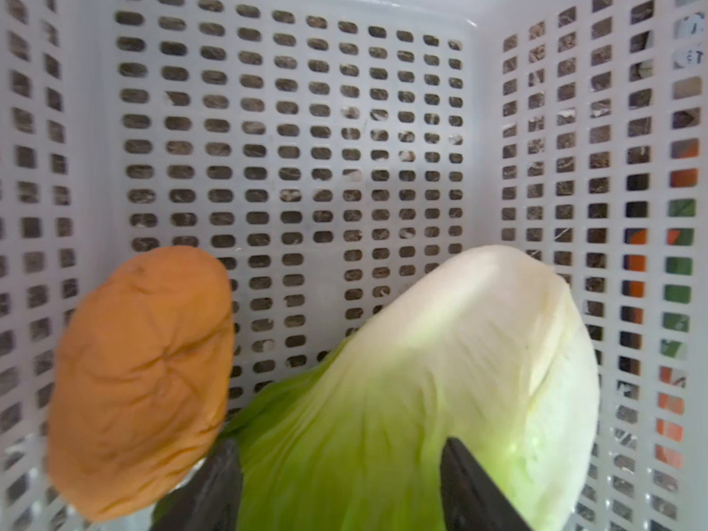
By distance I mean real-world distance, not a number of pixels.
Measure the point at (191, 131) to the point at (50, 236), straight line.
=> I'd say 6.4 cm.
depth check: the point at (34, 525) beyond the point at (547, 212)?
=> no
I need to know: is the point at (645, 1) nearer the camera than the point at (417, 273) is?
=> yes
For this photo, is the point at (191, 131) or the point at (50, 236) closer to the camera?
=> It's the point at (50, 236).
Quick one: depth of the point at (135, 169)?
=> 14.5 cm from the camera.
